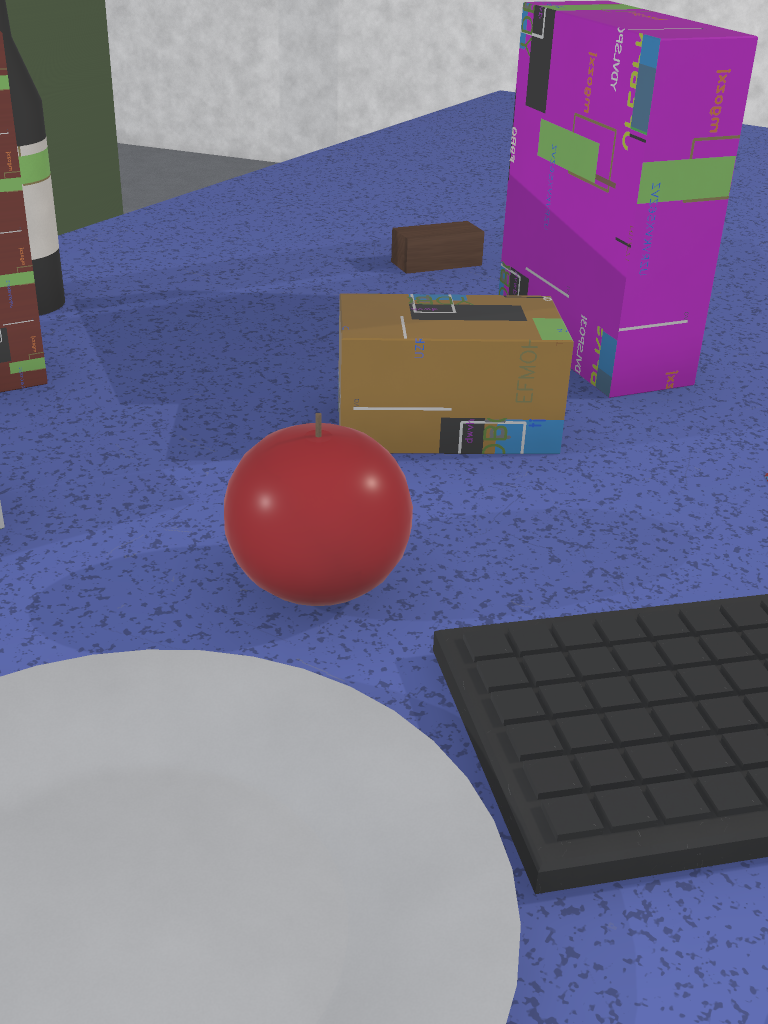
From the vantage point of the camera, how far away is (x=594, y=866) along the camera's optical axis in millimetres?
367

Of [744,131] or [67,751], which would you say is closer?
[67,751]

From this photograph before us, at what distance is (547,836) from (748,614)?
0.159m

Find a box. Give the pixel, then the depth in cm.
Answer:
(454,372), 60.8 cm

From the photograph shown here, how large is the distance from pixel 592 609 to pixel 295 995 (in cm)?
23.5

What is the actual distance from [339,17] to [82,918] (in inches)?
142.20

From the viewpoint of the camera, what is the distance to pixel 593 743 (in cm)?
40.8

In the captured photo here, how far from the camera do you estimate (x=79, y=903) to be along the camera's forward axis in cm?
35.6

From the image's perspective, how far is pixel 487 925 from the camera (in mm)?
339

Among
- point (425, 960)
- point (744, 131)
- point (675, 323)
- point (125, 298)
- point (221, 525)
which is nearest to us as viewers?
point (425, 960)

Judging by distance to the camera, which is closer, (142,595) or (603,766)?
(603,766)

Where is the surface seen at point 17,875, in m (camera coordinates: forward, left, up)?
(0.365, 0.117, -0.116)

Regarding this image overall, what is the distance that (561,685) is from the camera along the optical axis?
43.5 cm

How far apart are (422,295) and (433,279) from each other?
23.7cm

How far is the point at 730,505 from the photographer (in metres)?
0.593

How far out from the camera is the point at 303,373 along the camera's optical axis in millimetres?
723

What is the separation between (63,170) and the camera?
2593 mm

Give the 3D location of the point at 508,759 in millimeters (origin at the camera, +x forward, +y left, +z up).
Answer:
(404, -44, -88)
